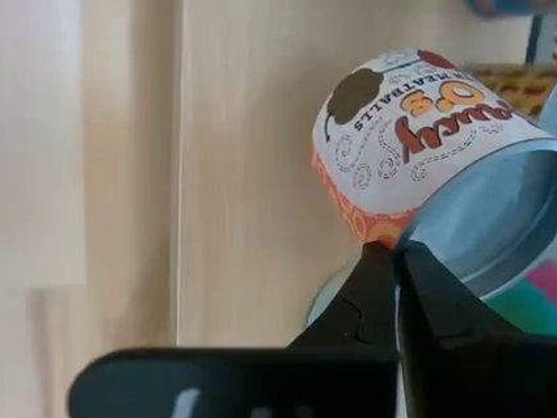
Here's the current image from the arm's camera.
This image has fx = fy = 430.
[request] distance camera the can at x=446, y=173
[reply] ~9.8 cm
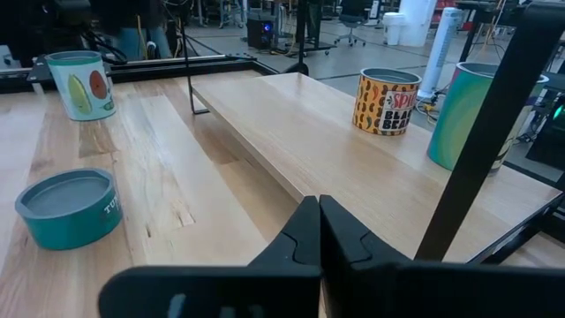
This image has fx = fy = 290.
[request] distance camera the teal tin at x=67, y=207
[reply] ~22.7 cm
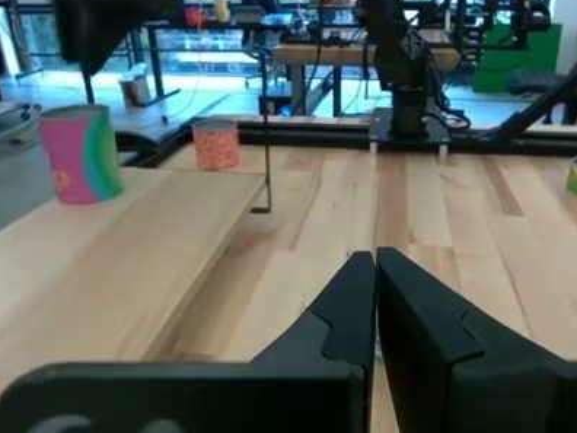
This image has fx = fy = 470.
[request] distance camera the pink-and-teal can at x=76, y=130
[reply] ~42.5 cm
